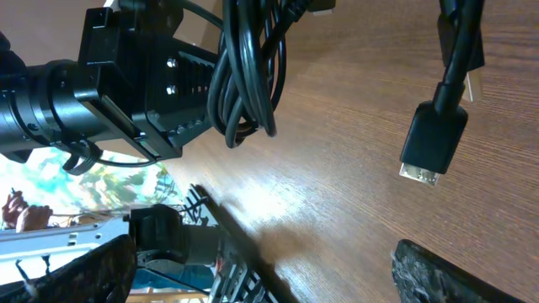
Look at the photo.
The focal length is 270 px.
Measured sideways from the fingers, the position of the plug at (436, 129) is 2.1 inches to the right.
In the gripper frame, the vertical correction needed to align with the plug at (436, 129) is 1.6 inches up.
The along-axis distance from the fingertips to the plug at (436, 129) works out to 0.4 inches.
